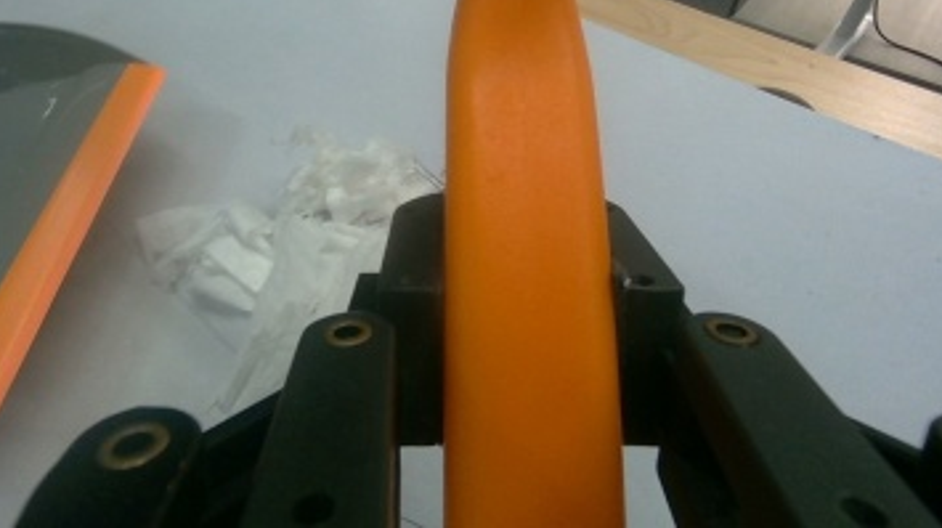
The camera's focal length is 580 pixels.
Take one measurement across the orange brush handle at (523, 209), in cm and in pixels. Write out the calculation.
Physical size ≈ 2.2 cm
Edges: (446, 212), (602, 207)
Size in the image = √((602 − 446)² + (212 − 207)²) = 156 px
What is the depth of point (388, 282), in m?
0.079
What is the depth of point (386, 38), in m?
0.371
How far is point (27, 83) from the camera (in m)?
0.266
